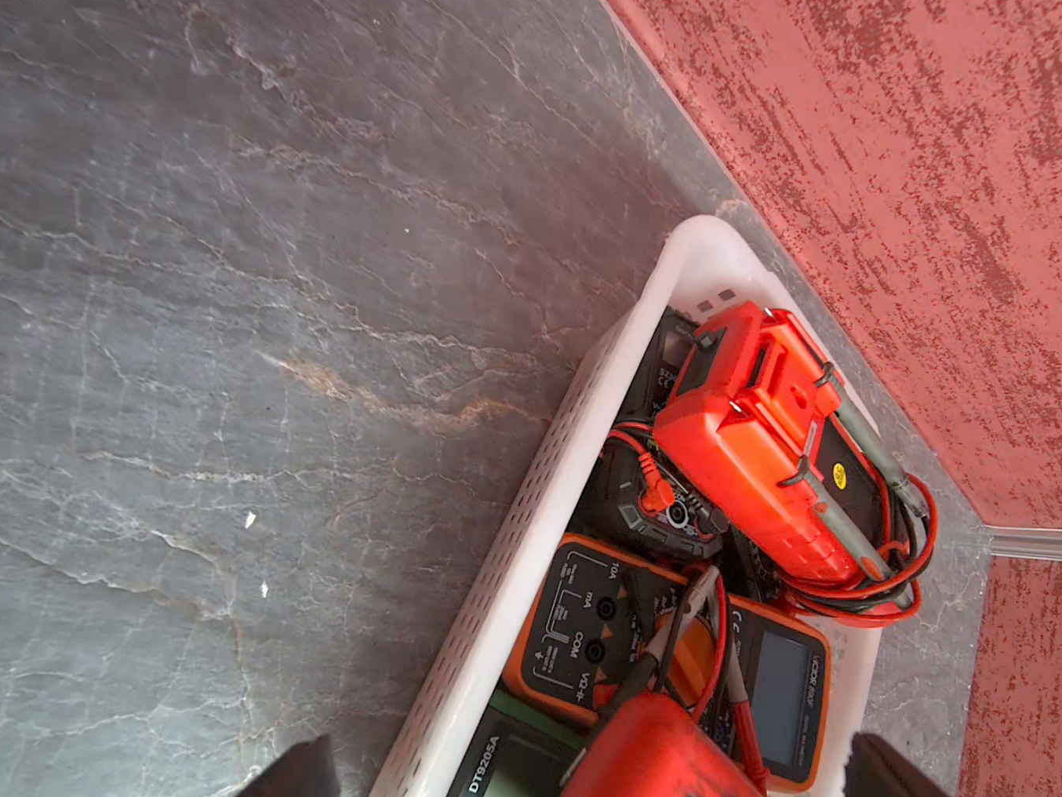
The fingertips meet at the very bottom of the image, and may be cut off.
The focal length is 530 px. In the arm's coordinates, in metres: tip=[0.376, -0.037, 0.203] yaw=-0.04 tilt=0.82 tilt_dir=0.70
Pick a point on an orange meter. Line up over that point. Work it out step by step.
Orange meter: pixel (570, 620)
Where the gripper would land: (333, 598)
Offset right in the picture ≈ 0.085 m
Offset up in the picture ≈ -0.009 m
Picture right, in the arm's axes = (cos(yaw), sin(yaw)) = (cos(-0.04), sin(-0.04)) = (0.999, -0.040)
Picture up, in the arm's axes = (-sin(yaw), cos(yaw)) = (0.040, 0.999)
Move = offset right × picture right + offset up × picture up = 0.085 × (0.999, -0.040) + (-0.009) × (0.040, 0.999) = (0.085, -0.012) m
New position = tip + move = (0.376, -0.037) + (0.085, -0.012) = (0.461, -0.049) m
Distance to move = √(0.085² + (-0.012)²) = 0.086 m
Lined up already (within 0.02 m)? 0.086 ≥ 0.02, so no
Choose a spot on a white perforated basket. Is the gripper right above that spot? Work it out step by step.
White perforated basket: pixel (515, 559)
Where the gripper would land: (333, 598)
Offset right in the picture ≈ 0.036 m
Offset up in the picture ≈ 0.023 m
Picture right, in the arm's axes = (cos(yaw), sin(yaw)) = (cos(-0.04), sin(-0.04)) = (0.999, -0.040)
Picture up, in the arm's axes = (-sin(yaw), cos(yaw)) = (0.040, 0.999)
Move = offset right × picture right + offset up × picture up = 0.036 × (0.999, -0.040) + 0.023 × (0.040, 0.999) = (0.037, 0.022) m
New position = tip + move = (0.376, -0.037) + (0.037, 0.022) = (0.413, -0.015) m
Distance to move = √(0.037² + 0.022²) = 0.043 m
Lined up (within 0.02 m)? 0.043 ≥ 0.02, so no
